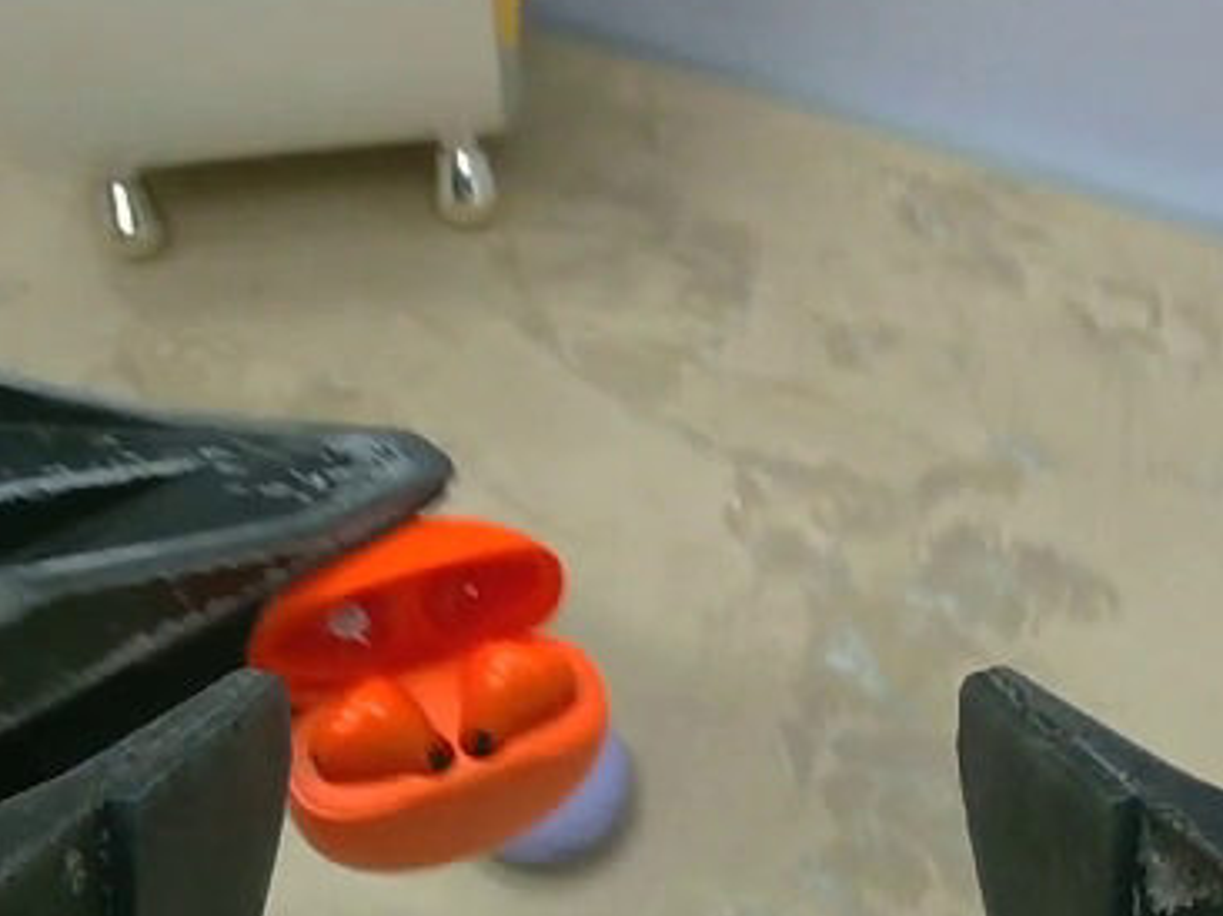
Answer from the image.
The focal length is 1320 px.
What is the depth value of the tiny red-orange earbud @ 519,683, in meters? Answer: Depth: 0.188 meters.
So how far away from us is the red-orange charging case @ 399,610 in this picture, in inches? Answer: That's 7.5 inches.
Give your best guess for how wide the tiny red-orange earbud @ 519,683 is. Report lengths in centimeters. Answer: 1.6 centimeters, roughly.
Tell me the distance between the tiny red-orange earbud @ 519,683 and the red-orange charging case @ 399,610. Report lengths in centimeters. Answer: Estimated: 2.1 centimeters.
